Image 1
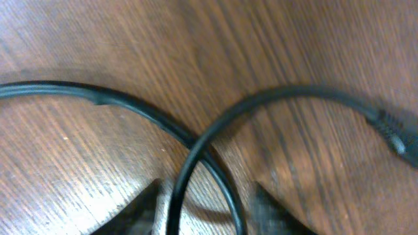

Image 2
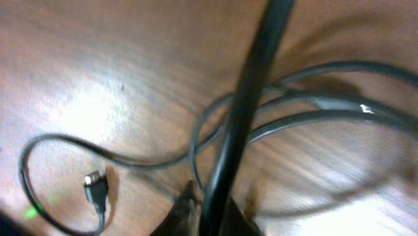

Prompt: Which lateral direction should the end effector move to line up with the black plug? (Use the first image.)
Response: right

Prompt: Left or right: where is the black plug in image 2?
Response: left

